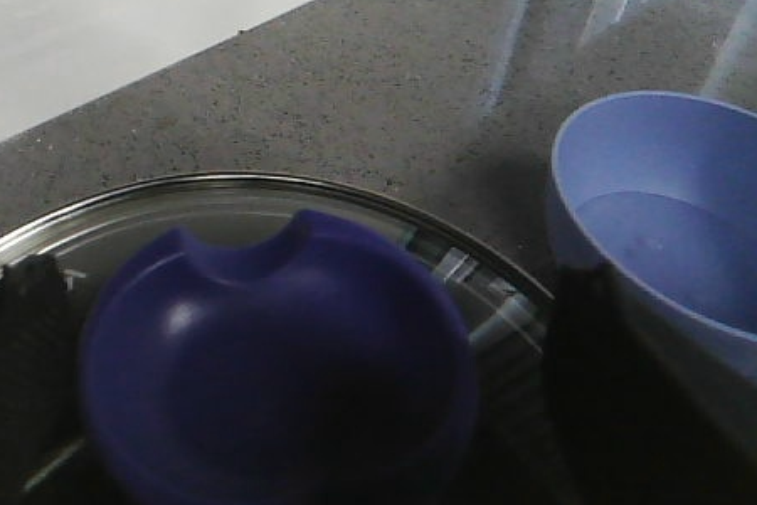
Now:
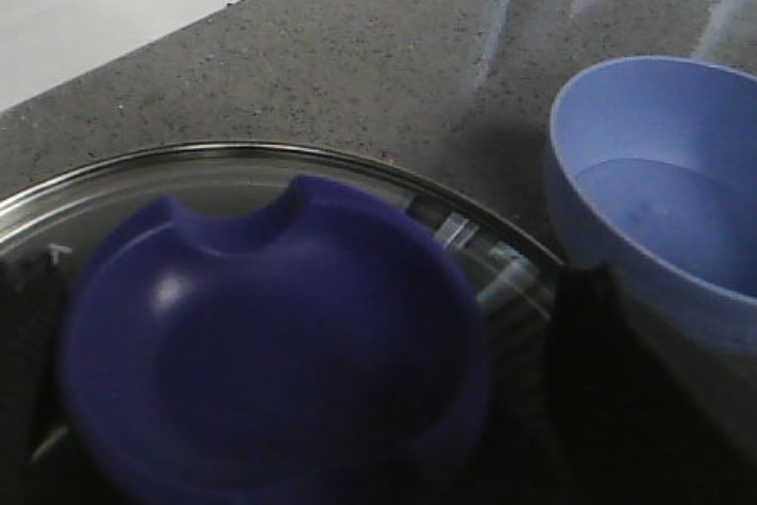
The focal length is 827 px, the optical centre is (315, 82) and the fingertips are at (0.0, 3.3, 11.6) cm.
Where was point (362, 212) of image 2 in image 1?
[362, 246]
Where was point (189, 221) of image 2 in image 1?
[199, 251]
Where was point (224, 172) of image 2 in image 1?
[233, 202]
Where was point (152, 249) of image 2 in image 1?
[164, 277]
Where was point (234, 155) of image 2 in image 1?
[242, 186]
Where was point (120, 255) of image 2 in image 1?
[135, 282]
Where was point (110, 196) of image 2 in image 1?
[125, 222]
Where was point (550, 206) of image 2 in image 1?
[551, 237]
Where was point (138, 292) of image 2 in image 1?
[152, 317]
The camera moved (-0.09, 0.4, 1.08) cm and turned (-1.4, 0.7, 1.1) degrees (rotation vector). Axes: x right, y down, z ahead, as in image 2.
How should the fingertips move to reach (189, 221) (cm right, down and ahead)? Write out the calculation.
In image 1: (199, 251)
Lens distortion: small
Without the rotation = (199, 251) rotated by (1.4, -0.7, -1.1) degrees = (192, 233)
Shift in y = 233 - 221 = 12 px
Pixels from centre = 233 - 82 = 151 px
Depth = (focal length × move down - pixels from centre × move ahead) / shift = (827 × 0.4 - 151 × 1.08) / 12 = (330.8 - 163.08) / 12 = 167.72 / 12 = 14.0 cm
Right of the camera = (x - centre x) × depth / focal length = (189 - 315) × 14.0 / 827 = -2.1 cm
Down from the camera = (y - centre y) × depth / focal length = (221 - 82) × 14.0 / 827 = 2.4 cm
From the fingertips = (right, down, depth) - fingertips = (-2.1, 2.4, 14.0) - (0.0, 3.3, 11.6) = (-2.1, -0.9, 2.4) cm
Between the fingers? no
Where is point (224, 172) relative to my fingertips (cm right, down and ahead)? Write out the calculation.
In image 1: (233, 202)
Lens distortion: small
Without the rotation = (233, 202) rotated by (1.4, -0.7, -1.1) degrees = (225, 183)
Shift in y = 183 - 172 = 11 px
Pixels from centre = 183 - 82 = 101 px
Depth = (focal length × move down - pixels from centre × move ahead) / shift = (827 × 0.4 - 101 × 1.08) / 11 = (330.8 - 109.08) / 11 = 221.72 / 11 = 20.2 cm
Right of the camera = (x - centre x) × depth / focal length = (224 - 315) × 20.2 / 827 = -2.2 cm
Down from the camera = (y - centre y) × depth / focal length = (172 - 82) × 20.2 / 827 = 2.2 cm
From the fingertips = (right, down, depth) - fingertips = (-2.2, 2.2, 20.2) - (0.0, 3.3, 11.6) = (-2.2, -1.1, 8.6) cm
Between the fingers? no
